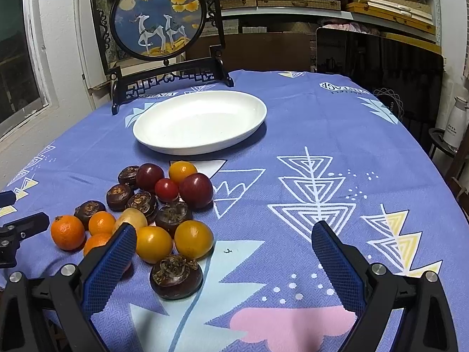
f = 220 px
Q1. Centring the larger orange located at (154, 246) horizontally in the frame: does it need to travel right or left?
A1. right

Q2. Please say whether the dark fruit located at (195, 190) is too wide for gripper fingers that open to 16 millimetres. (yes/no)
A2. yes

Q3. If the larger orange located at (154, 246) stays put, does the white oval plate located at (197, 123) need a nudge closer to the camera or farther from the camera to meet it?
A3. closer

